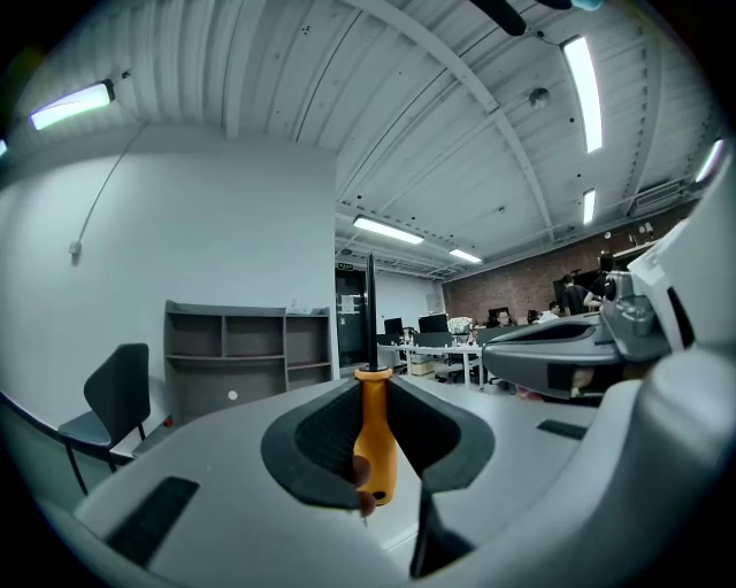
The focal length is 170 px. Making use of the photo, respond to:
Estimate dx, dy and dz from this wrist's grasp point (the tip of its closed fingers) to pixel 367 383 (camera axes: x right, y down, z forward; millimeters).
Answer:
(-10, 6, -7)

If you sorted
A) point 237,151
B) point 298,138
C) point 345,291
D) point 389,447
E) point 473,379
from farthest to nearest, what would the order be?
point 345,291
point 473,379
point 298,138
point 237,151
point 389,447

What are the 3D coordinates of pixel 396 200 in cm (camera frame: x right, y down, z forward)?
(36.3, -125.9, 223.2)

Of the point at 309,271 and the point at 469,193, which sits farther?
the point at 469,193

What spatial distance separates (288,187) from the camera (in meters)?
1.11

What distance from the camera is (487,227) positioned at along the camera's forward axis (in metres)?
2.86

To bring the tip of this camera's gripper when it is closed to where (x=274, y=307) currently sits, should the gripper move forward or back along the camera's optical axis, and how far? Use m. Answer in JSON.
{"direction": "forward", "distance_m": 0.818}

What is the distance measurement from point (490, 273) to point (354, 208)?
4020 millimetres

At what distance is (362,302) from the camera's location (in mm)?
4271

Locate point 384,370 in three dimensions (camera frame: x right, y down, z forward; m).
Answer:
(0.010, 0.053, 0.108)

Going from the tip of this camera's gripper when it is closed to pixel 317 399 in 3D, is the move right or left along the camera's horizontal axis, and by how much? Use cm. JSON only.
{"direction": "left", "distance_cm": 3.2}

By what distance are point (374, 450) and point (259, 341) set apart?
991mm

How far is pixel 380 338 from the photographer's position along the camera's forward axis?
3776 mm

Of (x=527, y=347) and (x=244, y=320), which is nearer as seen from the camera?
(x=527, y=347)

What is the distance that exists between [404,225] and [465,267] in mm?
2865

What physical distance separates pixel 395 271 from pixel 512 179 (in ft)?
10.69

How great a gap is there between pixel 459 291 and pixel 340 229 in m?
3.91

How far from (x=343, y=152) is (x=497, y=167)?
180.8 cm

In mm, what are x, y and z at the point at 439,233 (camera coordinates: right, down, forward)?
(1346, -1102, 3116)

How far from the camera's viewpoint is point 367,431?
0.10 meters

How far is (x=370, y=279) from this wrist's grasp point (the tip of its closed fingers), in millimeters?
62

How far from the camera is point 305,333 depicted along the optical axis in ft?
3.27

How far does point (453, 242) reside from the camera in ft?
11.41

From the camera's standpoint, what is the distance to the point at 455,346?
94.17 inches

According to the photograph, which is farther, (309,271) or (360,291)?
(360,291)

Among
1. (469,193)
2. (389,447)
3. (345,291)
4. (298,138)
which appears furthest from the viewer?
(345,291)

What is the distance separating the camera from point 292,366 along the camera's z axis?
808 millimetres
